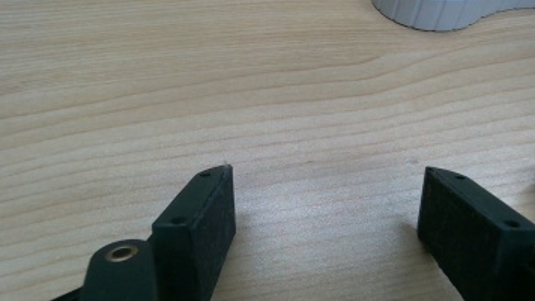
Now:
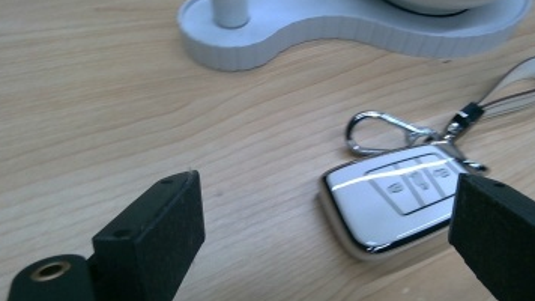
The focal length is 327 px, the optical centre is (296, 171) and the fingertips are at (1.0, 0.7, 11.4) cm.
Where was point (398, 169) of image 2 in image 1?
out of view
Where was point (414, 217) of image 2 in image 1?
out of view
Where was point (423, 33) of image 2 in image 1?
out of view
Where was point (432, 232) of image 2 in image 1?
out of view
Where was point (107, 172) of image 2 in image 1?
[290, 113]
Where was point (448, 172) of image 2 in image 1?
out of view
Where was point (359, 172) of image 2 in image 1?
out of view
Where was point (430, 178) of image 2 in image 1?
out of view
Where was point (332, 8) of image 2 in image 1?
out of view
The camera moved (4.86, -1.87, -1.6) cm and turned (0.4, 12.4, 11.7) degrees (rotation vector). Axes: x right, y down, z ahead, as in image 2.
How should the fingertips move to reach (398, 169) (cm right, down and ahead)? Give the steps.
In image 1: out of view, so can't triangulate
Depth: about 13.4 cm
Right of the camera = (x - centre x) * depth / focal length = (398 - 296) * 13.4 / 327 = 4.2 cm
Down from the camera = (y - centre y) * depth / focal length = (169 - 171) * 13.4 / 327 = -0.1 cm
Offset = (right, down, depth) - fingertips = (4.2, -0.1, 13.4) - (1.0, 0.7, 11.4) = (3.2, -0.8, 2.0) cm
Between the fingers? no
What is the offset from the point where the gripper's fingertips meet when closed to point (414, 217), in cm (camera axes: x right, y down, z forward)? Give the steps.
In image 1: out of view, so can't triangulate
Depth: about 12.5 cm
Right of the camera = (x - centre x) * depth / focal length = (414 - 296) * 12.5 / 327 = 4.5 cm
Down from the camera = (y - centre y) * depth / focal length = (217 - 171) * 12.5 / 327 = 1.8 cm
Offset = (right, down, depth) - fingertips = (4.5, 1.8, 12.5) - (1.0, 0.7, 11.4) = (3.5, 1.1, 1.1) cm
Between the fingers? maybe
